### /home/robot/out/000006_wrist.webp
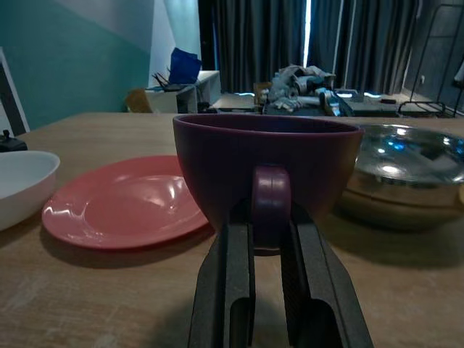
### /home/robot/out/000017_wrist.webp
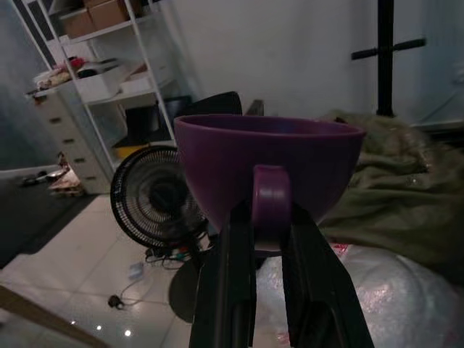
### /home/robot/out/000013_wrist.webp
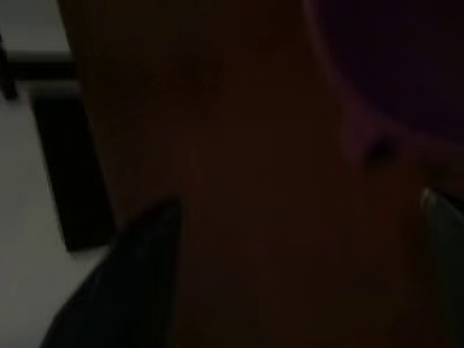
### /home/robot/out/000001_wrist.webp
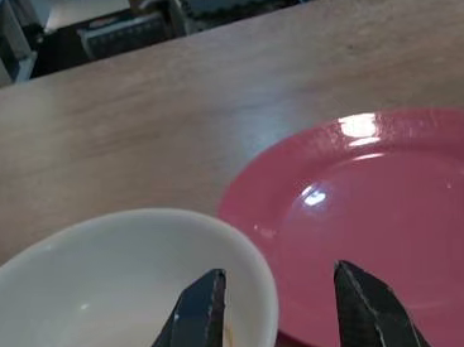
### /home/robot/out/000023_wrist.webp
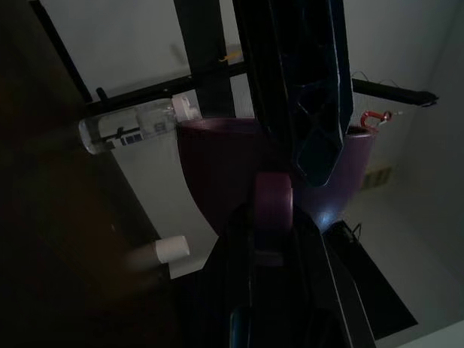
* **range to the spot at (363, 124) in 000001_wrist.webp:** 358 millimeters
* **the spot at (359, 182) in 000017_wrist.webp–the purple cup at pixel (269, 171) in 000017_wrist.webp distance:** 731 millimeters
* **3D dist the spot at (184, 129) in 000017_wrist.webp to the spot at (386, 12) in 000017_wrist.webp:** 1263 millimeters
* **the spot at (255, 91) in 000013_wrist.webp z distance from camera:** 264 millimeters
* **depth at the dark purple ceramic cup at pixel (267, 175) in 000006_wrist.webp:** 97 millimeters
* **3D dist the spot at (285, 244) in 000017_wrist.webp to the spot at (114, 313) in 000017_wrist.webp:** 1253 millimeters
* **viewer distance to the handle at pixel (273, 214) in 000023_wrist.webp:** 90 millimeters
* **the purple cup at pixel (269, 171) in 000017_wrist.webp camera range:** 96 millimeters
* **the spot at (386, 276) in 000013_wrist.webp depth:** 209 millimeters
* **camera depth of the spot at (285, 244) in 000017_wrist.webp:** 90 millimeters
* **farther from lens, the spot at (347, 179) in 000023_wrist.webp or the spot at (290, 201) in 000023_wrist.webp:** The spot at (347, 179) in 000023_wrist.webp
